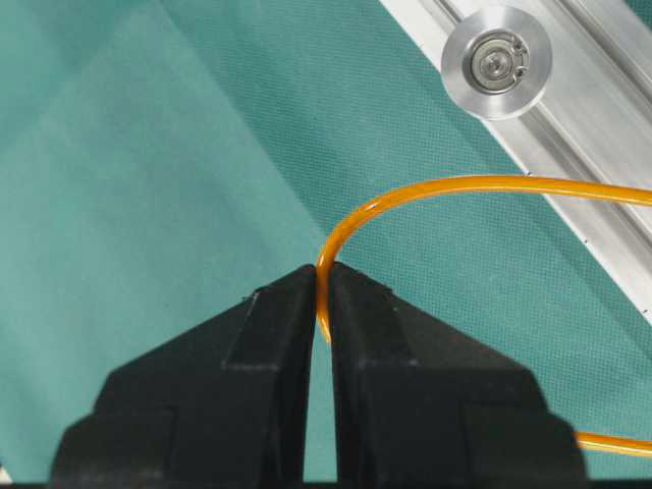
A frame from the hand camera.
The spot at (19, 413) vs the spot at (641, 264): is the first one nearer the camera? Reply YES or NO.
NO
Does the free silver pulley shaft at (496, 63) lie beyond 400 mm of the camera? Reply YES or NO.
NO
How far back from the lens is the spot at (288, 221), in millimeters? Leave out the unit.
293
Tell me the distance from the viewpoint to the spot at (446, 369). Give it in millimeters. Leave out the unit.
83
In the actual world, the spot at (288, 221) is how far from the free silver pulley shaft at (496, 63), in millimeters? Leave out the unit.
126
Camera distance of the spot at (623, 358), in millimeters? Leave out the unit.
252
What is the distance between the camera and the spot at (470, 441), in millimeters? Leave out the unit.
71
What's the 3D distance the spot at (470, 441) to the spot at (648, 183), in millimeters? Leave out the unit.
179
